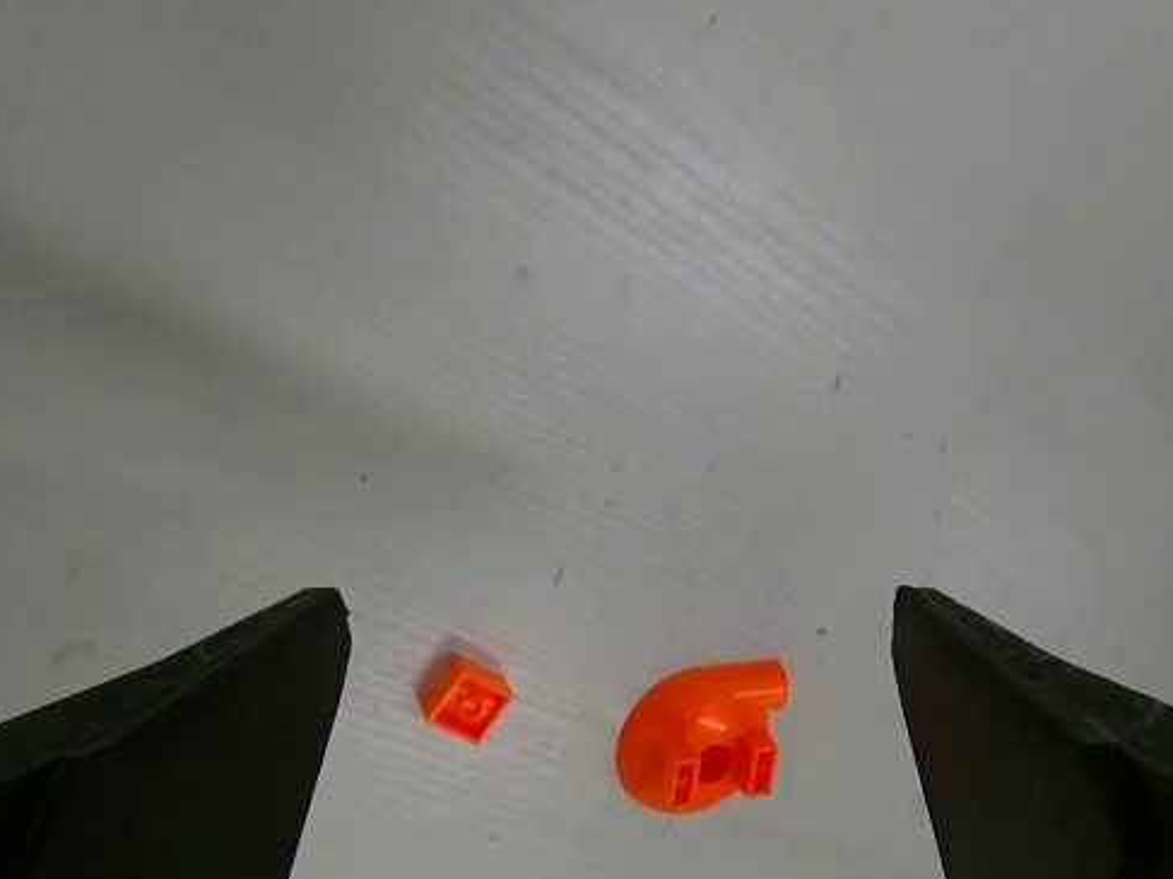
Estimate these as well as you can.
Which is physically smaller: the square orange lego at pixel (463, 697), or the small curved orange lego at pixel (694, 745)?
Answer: square orange lego
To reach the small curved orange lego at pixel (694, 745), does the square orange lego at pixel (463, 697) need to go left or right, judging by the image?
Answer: right
